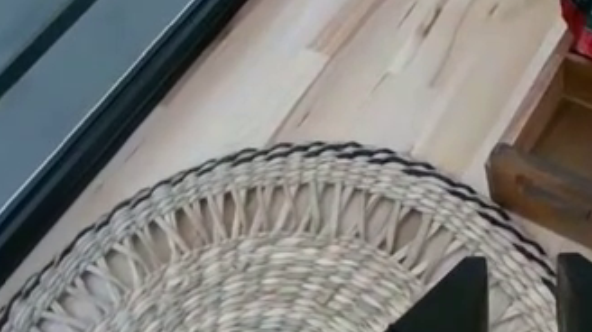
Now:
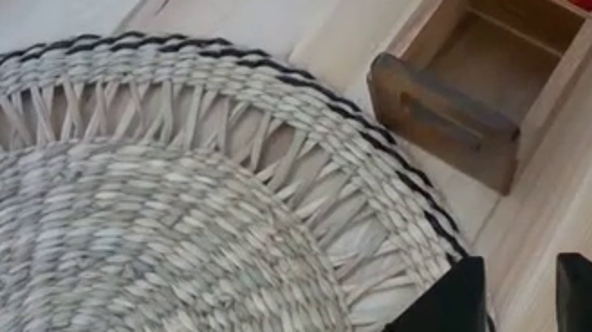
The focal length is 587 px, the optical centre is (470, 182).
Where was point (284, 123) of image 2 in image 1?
[412, 209]
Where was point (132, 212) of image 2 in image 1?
[292, 293]
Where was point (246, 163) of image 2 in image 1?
[382, 246]
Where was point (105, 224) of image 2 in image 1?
[271, 305]
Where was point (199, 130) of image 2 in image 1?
[341, 221]
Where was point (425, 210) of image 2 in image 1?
[542, 276]
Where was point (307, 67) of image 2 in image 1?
[427, 159]
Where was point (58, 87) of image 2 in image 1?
[227, 194]
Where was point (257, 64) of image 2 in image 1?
[385, 160]
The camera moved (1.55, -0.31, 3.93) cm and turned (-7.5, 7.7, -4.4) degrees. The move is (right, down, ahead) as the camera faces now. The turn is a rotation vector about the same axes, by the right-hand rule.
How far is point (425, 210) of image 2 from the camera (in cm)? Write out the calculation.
Same point in image 1: (542, 276)
Lens distortion: small
With the camera's turn undone = (542, 276) rotated by (7.5, -7.7, 4.4) degrees = (458, 200)
Disparity in x = 458 − 425 = 33 px
Pixels from centre = 458 − 470 = -12 px
Depth = (focal length × move right − pixels from centre × move ahead) ÷ disparity = (587 × 1.55 − (-12) × 3.93) ÷ 33 = (909.85 − (-47.16)) ÷ 33 = 957.01 ÷ 33 = 29.0 cm
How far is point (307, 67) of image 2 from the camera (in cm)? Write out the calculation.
Same point in image 1: (427, 159)
Lens distortion: small
With the camera's turn undone = (427, 159) rotated by (7.5, -7.7, 4.4) degrees = (350, 73)
Disparity in x = 350 − 307 = 43 px
Pixels from centre = 350 − 470 = -120 px
Depth = (focal length × move right − pixels from centre × move ahead) ÷ disparity = (587 × 1.55 − (-120) × 3.93) ÷ 43 = (909.85 − (-471.6)) ÷ 43 = 1381.45 ÷ 43 = 32.1 cm
